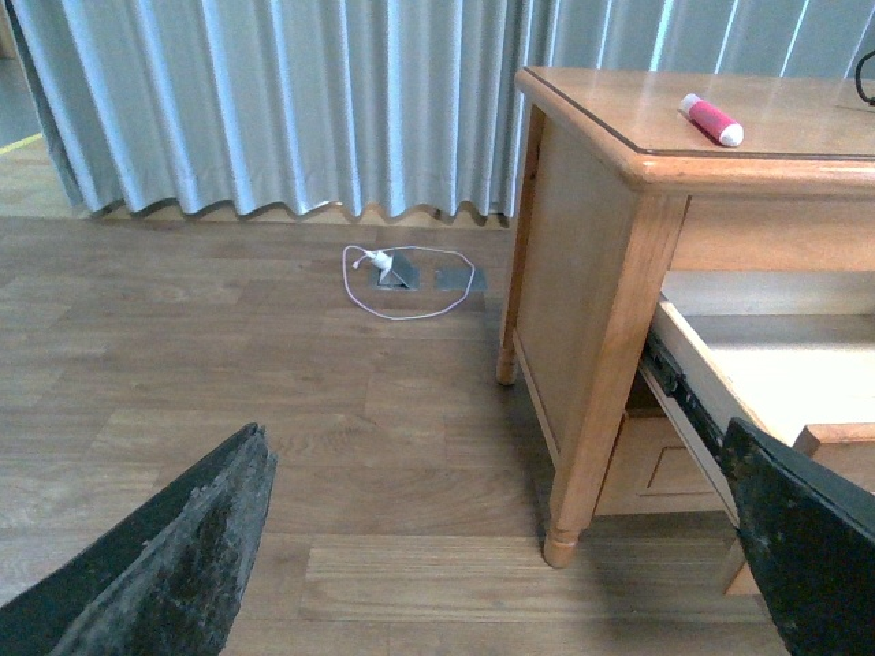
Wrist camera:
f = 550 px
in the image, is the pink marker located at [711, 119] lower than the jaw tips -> no
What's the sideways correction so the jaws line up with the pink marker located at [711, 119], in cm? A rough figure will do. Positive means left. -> -20
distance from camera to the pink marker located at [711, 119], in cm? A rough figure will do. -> 41
